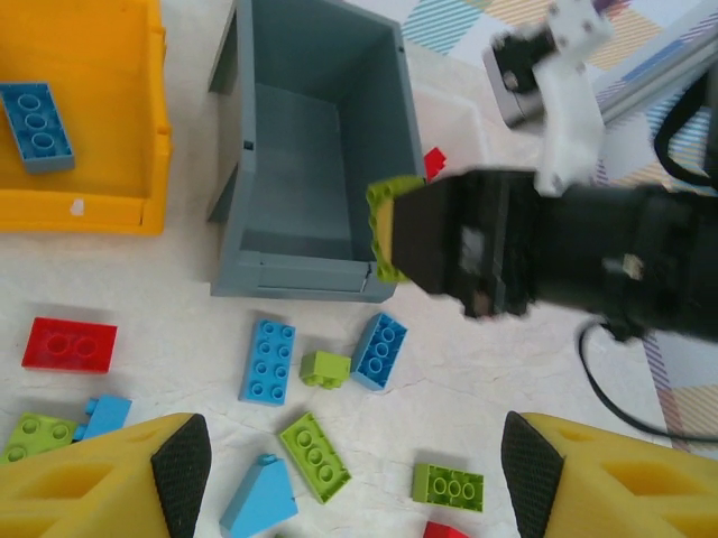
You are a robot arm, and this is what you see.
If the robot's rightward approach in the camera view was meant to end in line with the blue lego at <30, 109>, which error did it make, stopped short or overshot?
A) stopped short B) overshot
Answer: B
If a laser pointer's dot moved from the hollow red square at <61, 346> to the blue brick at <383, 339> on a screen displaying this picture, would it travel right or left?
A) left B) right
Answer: B
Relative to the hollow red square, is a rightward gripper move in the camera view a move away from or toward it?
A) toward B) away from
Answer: B
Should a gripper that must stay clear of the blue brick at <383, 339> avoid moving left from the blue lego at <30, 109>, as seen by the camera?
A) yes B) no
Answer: B
